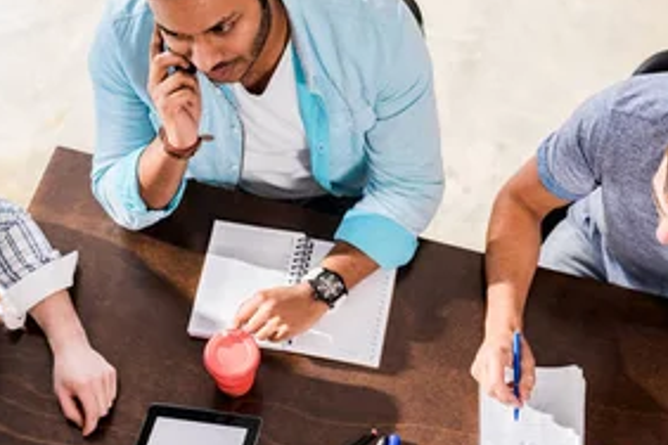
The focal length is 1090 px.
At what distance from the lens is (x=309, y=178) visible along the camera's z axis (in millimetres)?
2163

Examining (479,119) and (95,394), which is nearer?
(95,394)

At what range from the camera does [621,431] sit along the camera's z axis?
168cm

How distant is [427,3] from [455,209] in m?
0.72

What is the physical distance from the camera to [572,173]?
188cm

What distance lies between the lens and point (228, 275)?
182 centimetres

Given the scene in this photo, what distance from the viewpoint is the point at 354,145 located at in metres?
1.98

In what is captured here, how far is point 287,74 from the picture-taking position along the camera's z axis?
1890 mm

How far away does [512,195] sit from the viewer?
1.95m

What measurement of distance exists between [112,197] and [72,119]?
4.53ft

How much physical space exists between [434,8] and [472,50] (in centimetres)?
19

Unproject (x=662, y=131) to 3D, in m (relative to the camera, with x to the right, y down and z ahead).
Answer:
(0.52, -0.14, 1.77)

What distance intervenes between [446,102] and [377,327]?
150cm

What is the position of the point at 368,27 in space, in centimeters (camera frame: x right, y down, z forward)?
(6, -32, 183)

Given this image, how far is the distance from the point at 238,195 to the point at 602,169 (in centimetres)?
63

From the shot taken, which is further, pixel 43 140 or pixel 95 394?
pixel 43 140

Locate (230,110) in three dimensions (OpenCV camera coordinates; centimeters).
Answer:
(-18, -20, 193)

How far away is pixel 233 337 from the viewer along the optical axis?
1.70m

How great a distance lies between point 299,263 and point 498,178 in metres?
1.34

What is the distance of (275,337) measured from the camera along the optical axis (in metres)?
1.73

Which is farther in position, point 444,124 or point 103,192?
point 444,124
